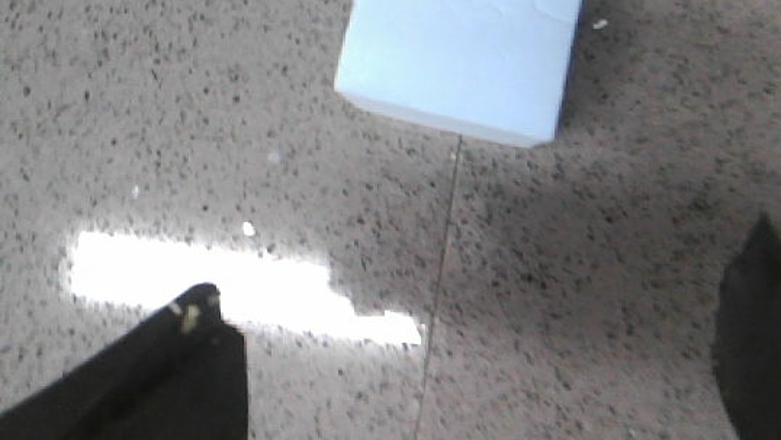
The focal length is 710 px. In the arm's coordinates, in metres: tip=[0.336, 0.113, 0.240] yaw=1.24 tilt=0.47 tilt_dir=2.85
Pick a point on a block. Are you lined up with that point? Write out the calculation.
Block: pixel (459, 37)
Spot straight below the gripper: (483, 269)
Gap right in the image ≈ -0.004 m
Gap up in the image ≈ 0.065 m
Image right, in the arm's axes = (cos(yaw), sin(yaw)) = (cos(1.24), sin(1.24)) = (0.325, 0.946)
Image up, in the arm's axes = (-sin(yaw), cos(yaw)) = (-0.946, 0.325)
Move = gap right × image right + gap up × image up = -0.004 × (0.325, 0.946) + 0.065 × (-0.946, 0.325) = (-0.063, 0.017) m
Goal = tip + move = (0.336, 0.113) + (-0.063, 0.017) = (0.273, 0.130) m
Distance to move = √((-0.063)² + 0.017²) = 0.065 m
Lined up (within 0.02 m)? 0.065 ≥ 0.02, so no
